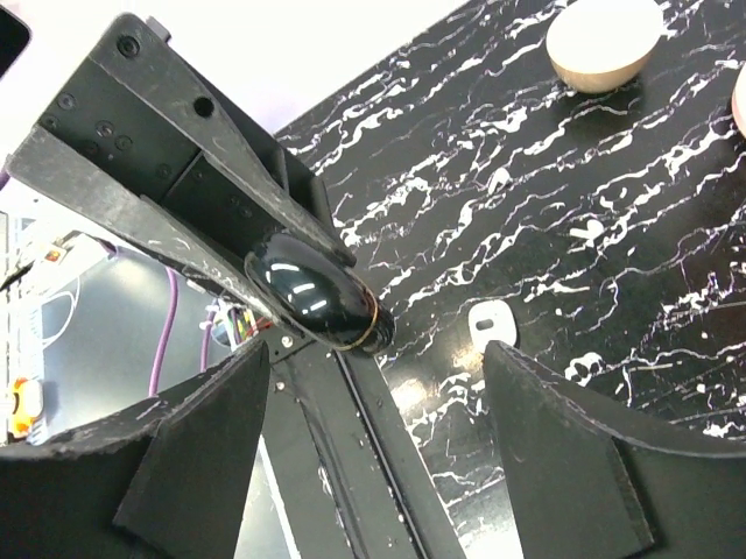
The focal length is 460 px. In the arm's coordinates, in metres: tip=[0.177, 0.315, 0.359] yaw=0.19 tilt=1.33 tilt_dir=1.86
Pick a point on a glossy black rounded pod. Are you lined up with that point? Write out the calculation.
Glossy black rounded pod: pixel (317, 294)
Spot straight below the gripper: (372, 343)
Gap right in the image ≈ -0.005 m
Gap up in the image ≈ 0.006 m
Image right, in the arm's axes = (cos(yaw), sin(yaw)) = (cos(0.19), sin(0.19)) = (0.982, 0.189)
Image up, in the arm's axes = (-sin(yaw), cos(yaw)) = (-0.189, 0.982)
Move = gap right × image right + gap up × image up = -0.005 × (0.982, 0.189) + 0.006 × (-0.189, 0.982) = (-0.006, 0.005) m
Goal = tip + move = (0.177, 0.315) + (-0.006, 0.005) = (0.171, 0.320) m
Distance to move = √((-0.006)² + 0.005²) = 0.008 m
Lined up (within 0.02 m)? 0.008 < 0.02, so yes
